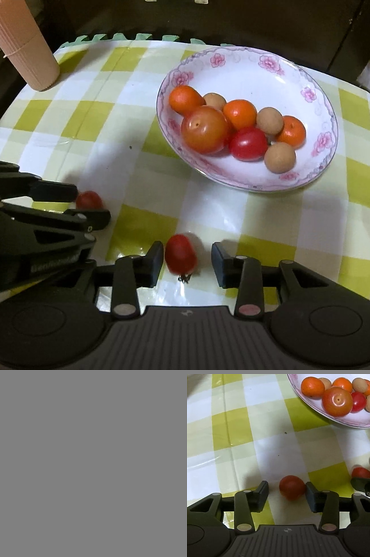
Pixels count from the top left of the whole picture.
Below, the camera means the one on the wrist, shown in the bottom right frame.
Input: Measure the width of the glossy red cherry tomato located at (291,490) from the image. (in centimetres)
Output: 2.7
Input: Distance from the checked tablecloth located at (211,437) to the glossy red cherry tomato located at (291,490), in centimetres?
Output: 12.8
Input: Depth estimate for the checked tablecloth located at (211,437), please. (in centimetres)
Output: 17.7
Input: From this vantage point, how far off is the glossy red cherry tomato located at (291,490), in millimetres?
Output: 142
